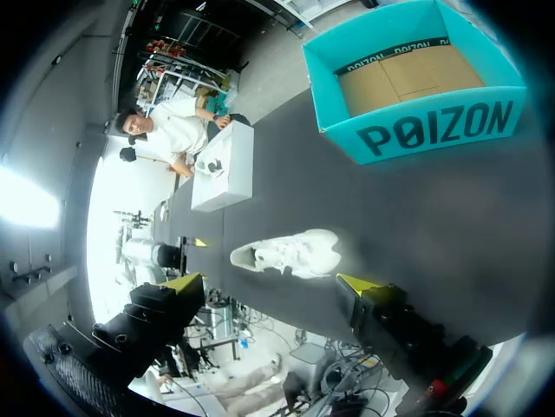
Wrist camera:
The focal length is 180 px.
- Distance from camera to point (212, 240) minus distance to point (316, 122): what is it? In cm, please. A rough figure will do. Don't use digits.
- thirty-nine centimetres
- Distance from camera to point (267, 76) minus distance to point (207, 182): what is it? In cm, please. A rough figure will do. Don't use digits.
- one hundred twenty-three centimetres
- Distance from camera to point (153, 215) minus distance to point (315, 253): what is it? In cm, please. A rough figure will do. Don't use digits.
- three hundred centimetres
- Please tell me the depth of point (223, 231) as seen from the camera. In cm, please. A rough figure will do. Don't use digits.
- seventy-seven centimetres
